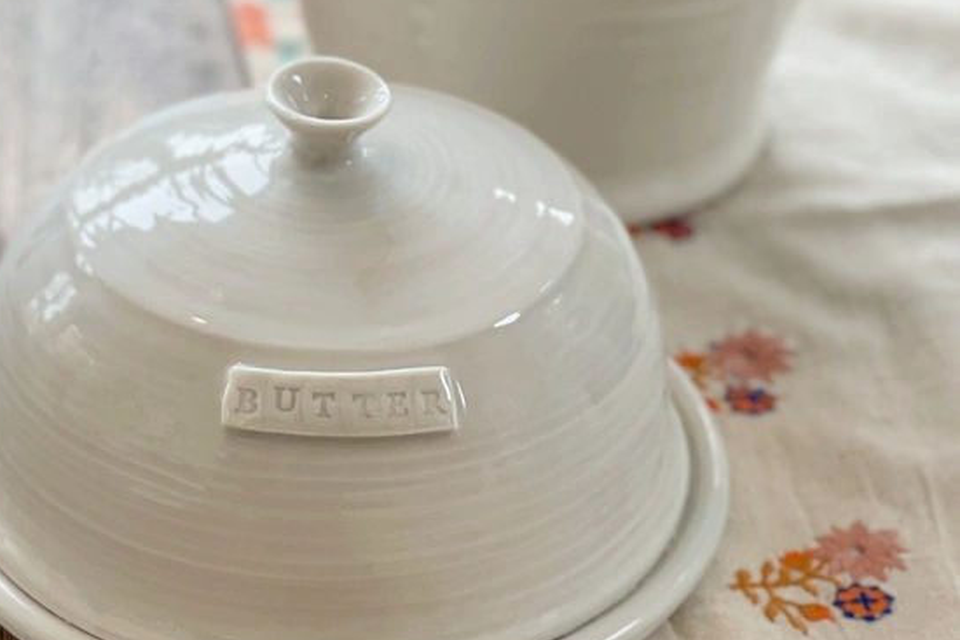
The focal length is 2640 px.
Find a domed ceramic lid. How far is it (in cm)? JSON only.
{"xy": [329, 211], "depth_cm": 55.2}
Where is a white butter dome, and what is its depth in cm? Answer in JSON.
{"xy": [334, 321], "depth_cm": 53.4}
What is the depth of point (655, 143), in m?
0.682
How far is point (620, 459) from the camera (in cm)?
55.7
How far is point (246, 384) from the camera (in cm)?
52.8
